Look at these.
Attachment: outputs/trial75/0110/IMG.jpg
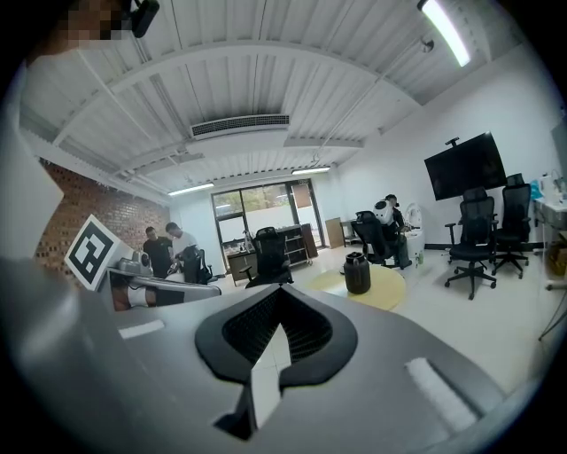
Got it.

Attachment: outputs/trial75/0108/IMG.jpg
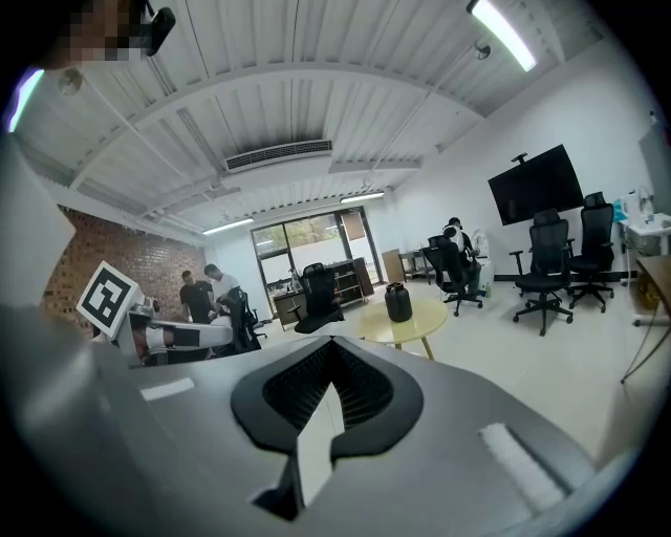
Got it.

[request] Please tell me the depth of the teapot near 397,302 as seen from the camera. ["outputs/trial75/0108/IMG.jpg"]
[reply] 0.78 m
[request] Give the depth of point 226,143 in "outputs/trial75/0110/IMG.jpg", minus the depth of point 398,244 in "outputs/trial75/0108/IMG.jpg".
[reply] -2.91 m
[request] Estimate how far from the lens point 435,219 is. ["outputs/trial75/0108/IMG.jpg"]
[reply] 3.28 m
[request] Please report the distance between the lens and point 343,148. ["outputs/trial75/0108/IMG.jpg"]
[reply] 2.35 m
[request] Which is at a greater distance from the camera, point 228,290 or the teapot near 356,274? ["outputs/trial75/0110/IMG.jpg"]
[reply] point 228,290
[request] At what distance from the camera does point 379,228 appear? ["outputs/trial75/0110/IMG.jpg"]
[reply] 1.64 m
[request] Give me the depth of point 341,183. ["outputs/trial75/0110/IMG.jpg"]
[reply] 4.36 m
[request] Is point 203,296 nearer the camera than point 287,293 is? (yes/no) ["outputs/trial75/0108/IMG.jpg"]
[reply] yes
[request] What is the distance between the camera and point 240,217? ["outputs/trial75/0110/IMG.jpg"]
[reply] 4.25 m
